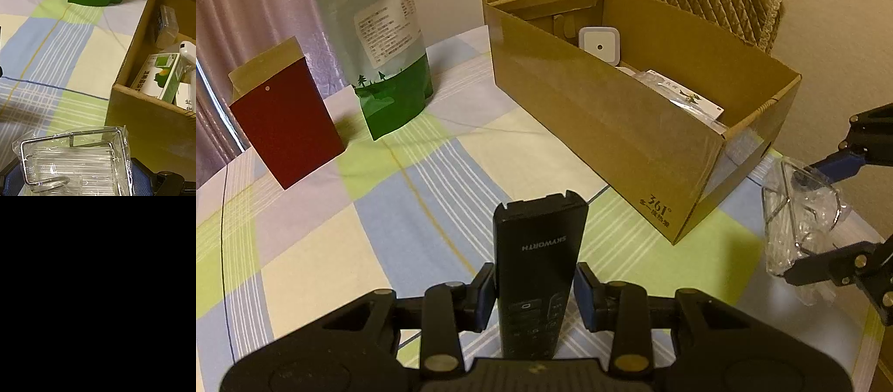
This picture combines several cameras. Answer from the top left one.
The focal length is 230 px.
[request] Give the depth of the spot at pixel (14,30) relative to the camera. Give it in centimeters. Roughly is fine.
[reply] 43 centimeters, roughly.
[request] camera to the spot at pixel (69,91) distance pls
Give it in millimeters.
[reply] Around 347 millimeters.
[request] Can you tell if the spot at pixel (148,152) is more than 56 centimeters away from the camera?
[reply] No.
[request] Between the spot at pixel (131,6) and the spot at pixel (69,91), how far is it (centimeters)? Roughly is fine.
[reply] Around 31 centimeters, point to point.
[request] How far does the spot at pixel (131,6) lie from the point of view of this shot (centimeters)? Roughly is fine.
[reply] The spot at pixel (131,6) sits about 53 centimeters away.
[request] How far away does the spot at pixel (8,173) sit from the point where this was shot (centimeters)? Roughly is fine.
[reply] I'd say 10 centimeters.
